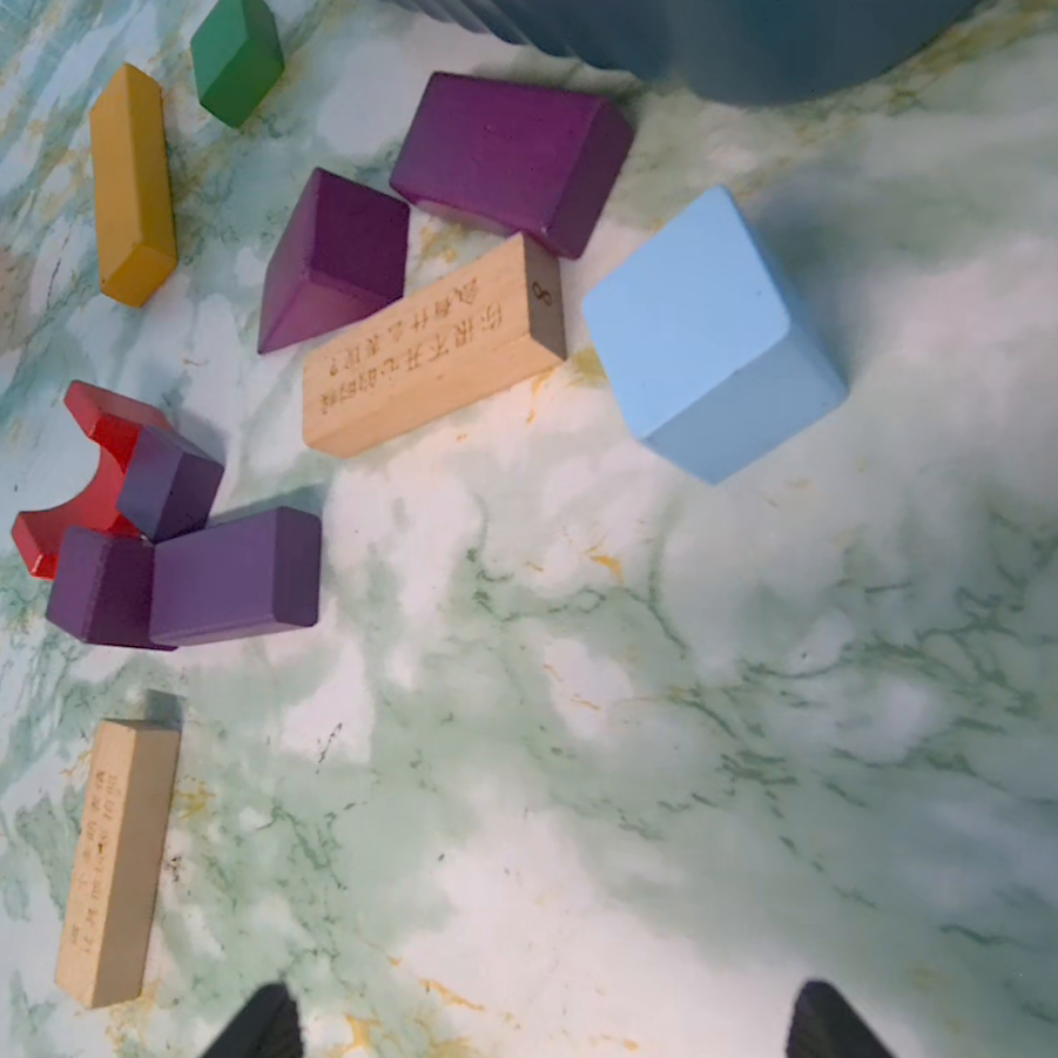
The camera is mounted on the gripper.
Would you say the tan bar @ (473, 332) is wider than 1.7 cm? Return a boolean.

True

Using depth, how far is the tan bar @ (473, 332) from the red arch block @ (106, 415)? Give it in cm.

14.0 cm

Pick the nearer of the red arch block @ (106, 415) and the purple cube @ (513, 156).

The purple cube

